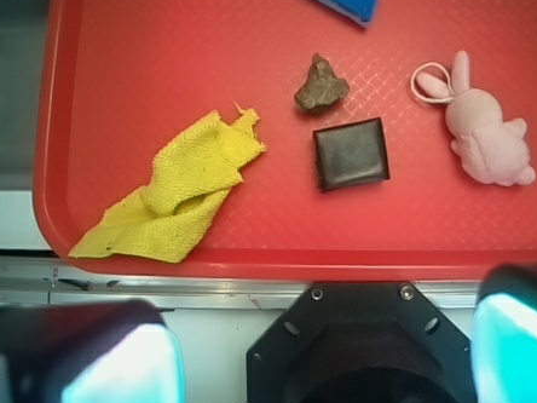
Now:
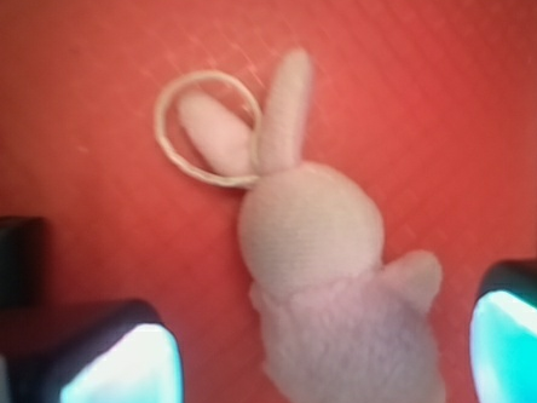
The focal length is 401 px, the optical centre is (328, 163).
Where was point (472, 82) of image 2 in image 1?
[534, 53]
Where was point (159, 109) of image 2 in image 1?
[408, 80]
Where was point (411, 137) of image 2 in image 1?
[509, 80]
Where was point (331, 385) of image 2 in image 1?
[492, 158]
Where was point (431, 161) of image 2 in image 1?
[519, 90]
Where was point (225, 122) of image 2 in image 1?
[435, 81]
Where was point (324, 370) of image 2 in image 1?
[489, 153]
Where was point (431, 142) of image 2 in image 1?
[518, 81]
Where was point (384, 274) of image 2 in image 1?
[505, 122]
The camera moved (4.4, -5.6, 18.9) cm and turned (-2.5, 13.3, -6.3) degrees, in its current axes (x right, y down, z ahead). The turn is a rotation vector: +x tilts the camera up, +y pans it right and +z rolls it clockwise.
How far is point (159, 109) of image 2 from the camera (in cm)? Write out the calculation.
Same point in image 1: (408, 80)
Lens distortion: small
With the camera's turn undone = (408, 80) rotated by (2.5, -13.3, 6.3) degrees = (324, 68)
Disparity in x = 324 - 159 = 165 px
Pixels from centre = 324 - 328 = -4 px
Depth = (focal length × move right - pixels from centre × move ahead) / disparity = (401 × 4.4 - (-4) × 18.9) / 165 = (1764.4 - (-75.6)) / 165 = 1840 / 165 = 11.2 cm
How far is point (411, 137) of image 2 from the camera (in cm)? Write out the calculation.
Same point in image 1: (509, 80)
Lens distortion: small
With the camera's turn undone = (509, 80) rotated by (2.5, -13.3, 6.3) degrees = (415, 83)
Disparity in y = 83 - 137 = -54 px
Pixels from centre = 83 - 163 = -80 px
Depth = (focal length × move down - pixels from centre × move ahead) / disparity = (401 × (-5.6) - (-80) × 18.9) / (-54) = (-2245.6 - (-1512)) / (-54) = -733.6 / (-54) = 13.6 cm
